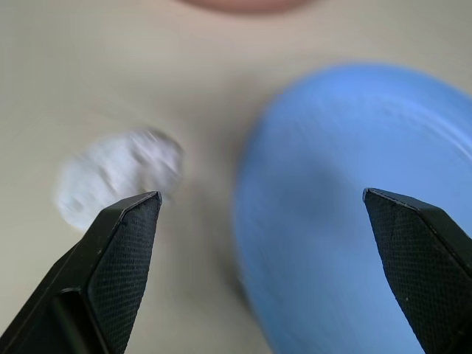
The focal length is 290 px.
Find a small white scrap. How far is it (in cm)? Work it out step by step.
Pixel: (131, 164)
Edge pixels: (55, 200), (182, 150)
Apparent size = sqrt((182 - 55)^2 + (200 - 150)^2) = 136 px
Physical size ≈ 6.6 cm
Depth = focal length * physical size / apparent size = 290 * 6.6 / 136 = 14.1 cm
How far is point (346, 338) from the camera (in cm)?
13.0
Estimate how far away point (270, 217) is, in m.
0.148
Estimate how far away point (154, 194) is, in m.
0.096
